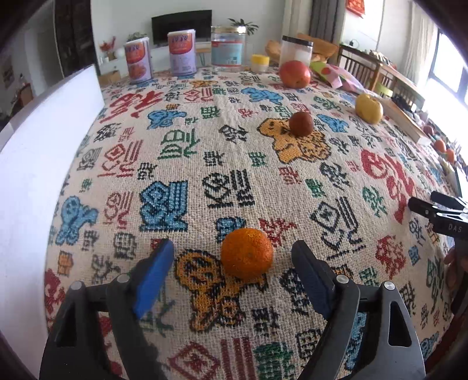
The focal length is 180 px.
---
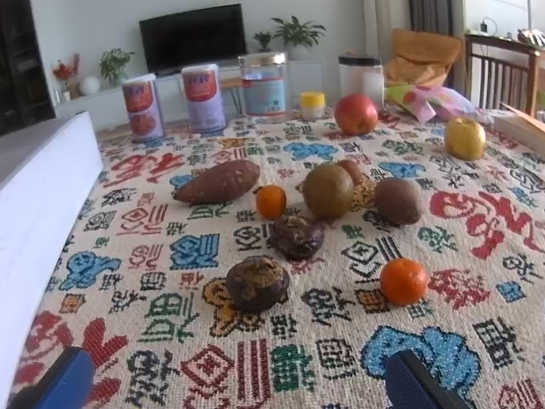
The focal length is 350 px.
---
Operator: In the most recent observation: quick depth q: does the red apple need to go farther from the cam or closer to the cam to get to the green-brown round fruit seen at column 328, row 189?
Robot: closer
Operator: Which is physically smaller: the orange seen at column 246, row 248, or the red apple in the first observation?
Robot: the orange
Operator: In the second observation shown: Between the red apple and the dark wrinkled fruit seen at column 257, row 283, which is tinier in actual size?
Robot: the dark wrinkled fruit
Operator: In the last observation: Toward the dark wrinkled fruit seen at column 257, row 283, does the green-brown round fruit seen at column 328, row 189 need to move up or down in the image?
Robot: down
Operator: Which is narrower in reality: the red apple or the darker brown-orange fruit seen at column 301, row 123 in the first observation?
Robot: the darker brown-orange fruit
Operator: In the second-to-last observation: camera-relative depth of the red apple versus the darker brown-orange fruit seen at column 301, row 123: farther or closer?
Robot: farther
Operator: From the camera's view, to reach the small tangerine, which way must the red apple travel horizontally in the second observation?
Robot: left
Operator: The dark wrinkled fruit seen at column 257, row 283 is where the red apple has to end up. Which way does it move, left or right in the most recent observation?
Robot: left
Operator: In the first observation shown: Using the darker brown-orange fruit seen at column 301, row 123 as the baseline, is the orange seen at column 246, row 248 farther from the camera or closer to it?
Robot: closer
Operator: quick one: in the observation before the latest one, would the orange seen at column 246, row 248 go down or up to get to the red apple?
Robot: up
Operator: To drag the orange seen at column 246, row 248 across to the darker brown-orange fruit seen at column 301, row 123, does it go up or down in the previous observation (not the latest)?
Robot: up
